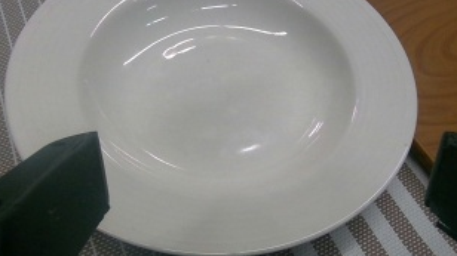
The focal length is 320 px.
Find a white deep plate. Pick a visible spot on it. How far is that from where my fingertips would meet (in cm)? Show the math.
Where the fingertips would meet: at (260, 157), depth ~ 10.8 cm
White deep plate: at (242, 93), depth ~ 20.0 cm
Ahead = object depth - fingertip depth = 20.0 - 10.8 = 9.2 cm
Right of the fingertips ~ -0.7 cm
Down from the fingertips ~ -4.4 cm
Distance = sqrt(ahead**2 + right**2 + down**2) = sqrt(9.2**2 + (-0.7)**2 + (-4.4)**2) = 10.2 cm
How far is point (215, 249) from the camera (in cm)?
13.1
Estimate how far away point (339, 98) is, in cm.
18.9
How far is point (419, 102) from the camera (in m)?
0.212
